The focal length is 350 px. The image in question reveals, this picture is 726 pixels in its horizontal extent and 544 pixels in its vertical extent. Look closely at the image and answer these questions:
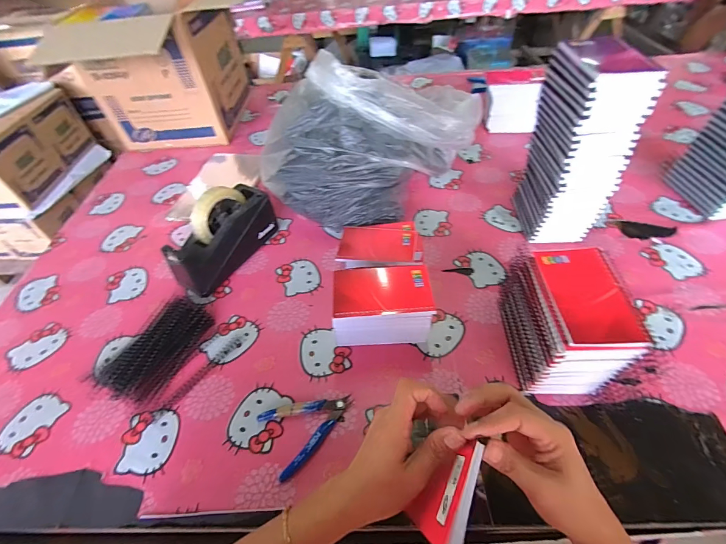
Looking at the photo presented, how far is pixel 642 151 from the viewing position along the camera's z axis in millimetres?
789

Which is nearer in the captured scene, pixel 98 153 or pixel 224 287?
pixel 224 287

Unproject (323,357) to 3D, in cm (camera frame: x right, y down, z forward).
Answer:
(-5.9, 12.7, 52.1)

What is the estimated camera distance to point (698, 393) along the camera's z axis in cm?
45.1

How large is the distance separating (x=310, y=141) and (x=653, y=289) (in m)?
0.617

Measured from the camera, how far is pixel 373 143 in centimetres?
63.2

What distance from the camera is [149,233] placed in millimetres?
746

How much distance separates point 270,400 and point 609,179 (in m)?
0.594

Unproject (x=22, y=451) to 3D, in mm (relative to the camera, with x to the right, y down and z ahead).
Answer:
(-453, 238, 465)

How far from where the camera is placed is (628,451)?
0.415 metres

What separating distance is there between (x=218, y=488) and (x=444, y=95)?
81.4cm

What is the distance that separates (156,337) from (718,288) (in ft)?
2.866

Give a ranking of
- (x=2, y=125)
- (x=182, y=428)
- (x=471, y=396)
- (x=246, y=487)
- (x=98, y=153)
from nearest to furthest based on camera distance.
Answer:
(x=471, y=396)
(x=246, y=487)
(x=182, y=428)
(x=2, y=125)
(x=98, y=153)

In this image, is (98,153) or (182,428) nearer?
(182,428)

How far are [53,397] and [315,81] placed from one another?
2.135 ft

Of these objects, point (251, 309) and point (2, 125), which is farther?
point (2, 125)

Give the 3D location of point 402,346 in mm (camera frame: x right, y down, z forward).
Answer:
(59, 112, 525)

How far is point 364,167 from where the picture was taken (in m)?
0.641

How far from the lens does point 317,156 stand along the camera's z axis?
618 mm

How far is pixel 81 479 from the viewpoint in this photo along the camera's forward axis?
1.432 ft

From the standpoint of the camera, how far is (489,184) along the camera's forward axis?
77.1 cm

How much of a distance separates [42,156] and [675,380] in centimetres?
250.0

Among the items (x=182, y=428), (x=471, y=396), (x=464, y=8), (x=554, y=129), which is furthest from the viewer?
(x=464, y=8)
